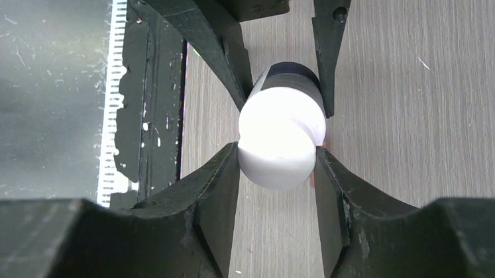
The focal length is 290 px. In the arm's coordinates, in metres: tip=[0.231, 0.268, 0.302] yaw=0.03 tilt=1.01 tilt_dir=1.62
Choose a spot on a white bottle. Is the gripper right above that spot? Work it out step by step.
White bottle: pixel (283, 112)
Where the gripper would land: (276, 152)
Gap right in the picture ≈ 0.004 m
Gap up in the picture ≈ 0.020 m
Picture right, in the arm's axes = (cos(yaw), sin(yaw)) = (cos(0.03), sin(0.03)) = (1.000, 0.030)
Picture up, in the arm's axes = (-sin(yaw), cos(yaw)) = (-0.030, 1.000)
Move = gap right × picture right + gap up × picture up = 0.004 × (1.000, 0.030) + 0.020 × (-0.030, 1.000) = (0.003, 0.020) m
New position = tip + move = (0.231, 0.268) + (0.003, 0.020) = (0.234, 0.288) m
Distance to move = √(0.003² + 0.020²) = 0.02022 m
Lined up (within 0.02 m)? 0.02022 ≥ 0.02, so no
